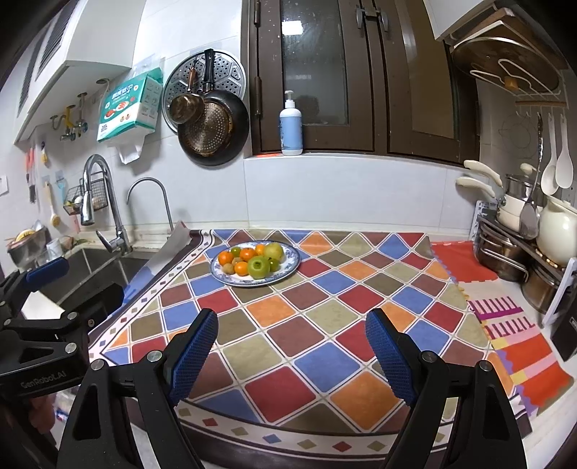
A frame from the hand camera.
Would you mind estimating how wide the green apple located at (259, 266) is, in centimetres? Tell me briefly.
Looks like 4.7 cm.
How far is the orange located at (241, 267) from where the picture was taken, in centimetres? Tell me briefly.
Looks like 48.1 cm.
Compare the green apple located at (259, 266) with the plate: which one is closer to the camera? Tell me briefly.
Closer: the green apple
